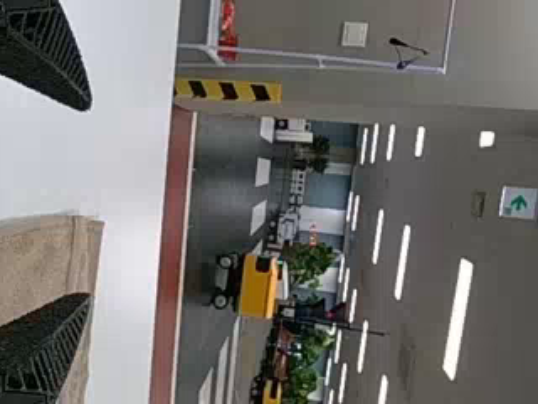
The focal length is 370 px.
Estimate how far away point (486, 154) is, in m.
3.586
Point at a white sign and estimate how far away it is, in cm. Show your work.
Pixel: (518, 199)
Opposite edges: (517, 217), (520, 188)
Span in the image = √((520 − 517)² + (217 − 188)²) = 29 px
Physical span ≈ 20.9 cm
Distance from the camera = focal length × physical span / span in the image = 370 × 20.9 / 29 = 266.7 cm
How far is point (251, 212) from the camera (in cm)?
658.2
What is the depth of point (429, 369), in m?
4.407
